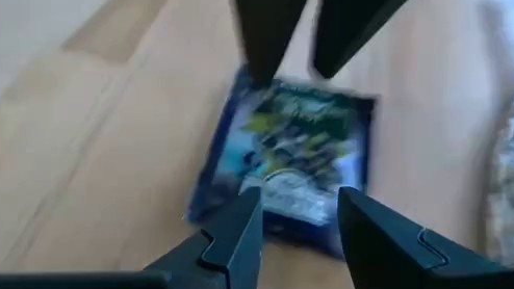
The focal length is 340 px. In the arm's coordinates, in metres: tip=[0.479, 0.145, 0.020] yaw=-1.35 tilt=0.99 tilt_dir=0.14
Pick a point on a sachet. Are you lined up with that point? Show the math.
Sachet: pixel (283, 157)
Spot straight below the gripper: (295, 223)
Gap right in the picture: about -0.005 m
Gap up in the picture: about 0.027 m
Picture right, in the arm's axes = (cos(yaw), sin(yaw)) = (cos(-1.35), sin(-1.35)) = (0.219, -0.976)
Picture up, in the arm's axes = (-sin(yaw), cos(yaw)) = (0.976, 0.219)
Move = gap right * picture right + gap up * picture up = -0.005 * (0.219, -0.976) + 0.027 * (0.976, 0.219) = (0.025, 0.011) m
Target = tip + move = (0.479, 0.145) + (0.025, 0.011) = (0.504, 0.156) m
Distance to move = sqrt(0.025^2 + 0.011^2) = 0.027 m
Lined up (within 0.02 m)? 0.027 >= 0.02, so no
